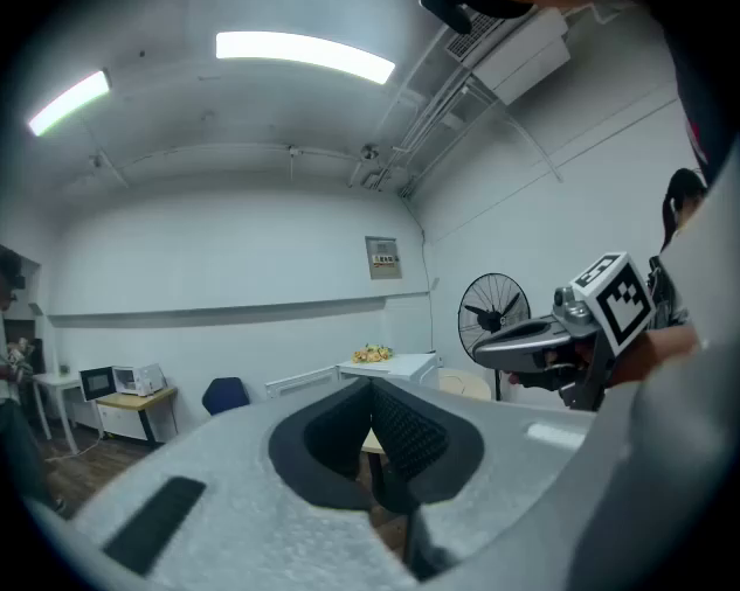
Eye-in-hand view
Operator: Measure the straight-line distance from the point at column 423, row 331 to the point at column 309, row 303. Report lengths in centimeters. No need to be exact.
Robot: Straight line: 147cm.
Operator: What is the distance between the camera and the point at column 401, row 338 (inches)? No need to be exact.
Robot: The depth is 83in.
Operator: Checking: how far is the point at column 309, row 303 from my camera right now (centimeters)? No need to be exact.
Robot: Estimated at 178cm.
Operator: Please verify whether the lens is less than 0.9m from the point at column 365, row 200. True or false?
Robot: false
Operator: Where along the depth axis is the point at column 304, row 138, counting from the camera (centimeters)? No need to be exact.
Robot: Depth: 147cm.
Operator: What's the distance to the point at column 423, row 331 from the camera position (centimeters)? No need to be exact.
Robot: Roughly 224cm from the viewpoint.
